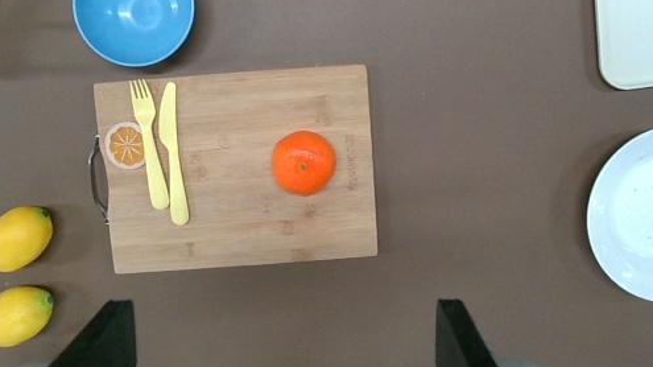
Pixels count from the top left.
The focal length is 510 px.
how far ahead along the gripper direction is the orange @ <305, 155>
Counting only the direction the gripper points, the orange @ <305, 155> is ahead of the jaw tips by 15.9 in.
